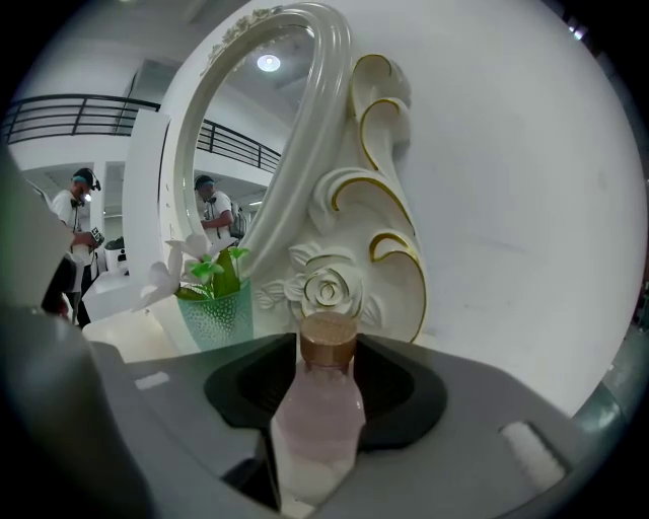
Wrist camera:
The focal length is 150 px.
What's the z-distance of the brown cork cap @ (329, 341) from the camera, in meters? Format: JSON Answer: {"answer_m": 0.079}
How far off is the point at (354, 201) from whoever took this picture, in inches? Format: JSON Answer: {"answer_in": 4.7}
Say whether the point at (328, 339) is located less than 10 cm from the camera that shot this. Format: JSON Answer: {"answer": true}
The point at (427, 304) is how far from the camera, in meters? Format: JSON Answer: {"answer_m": 0.105}
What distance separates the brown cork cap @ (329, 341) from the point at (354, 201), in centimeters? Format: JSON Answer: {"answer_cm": 10.3}
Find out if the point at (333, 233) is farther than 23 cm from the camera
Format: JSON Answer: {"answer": false}
